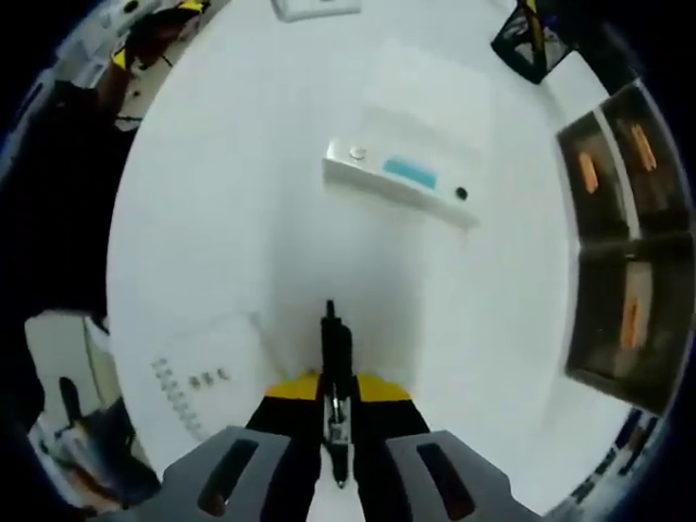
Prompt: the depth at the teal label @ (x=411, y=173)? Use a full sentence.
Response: Looking through the camera, the teal label @ (x=411, y=173) is about 10.7 centimetres away.

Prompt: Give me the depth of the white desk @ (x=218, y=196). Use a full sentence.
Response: The range from the camera to the white desk @ (x=218, y=196) is 12.4 centimetres.

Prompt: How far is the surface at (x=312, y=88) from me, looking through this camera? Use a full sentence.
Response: The camera sees the surface at (x=312, y=88) at a depth of 12.6 centimetres.

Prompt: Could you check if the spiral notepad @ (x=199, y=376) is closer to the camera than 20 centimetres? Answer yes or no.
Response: yes

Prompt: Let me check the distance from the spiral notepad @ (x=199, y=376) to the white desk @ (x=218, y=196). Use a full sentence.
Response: The direct distance between the spiral notepad @ (x=199, y=376) and the white desk @ (x=218, y=196) works out to 11.5 centimetres.

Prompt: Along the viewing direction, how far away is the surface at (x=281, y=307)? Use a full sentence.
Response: From the lens, the surface at (x=281, y=307) is about 12.2 centimetres away.

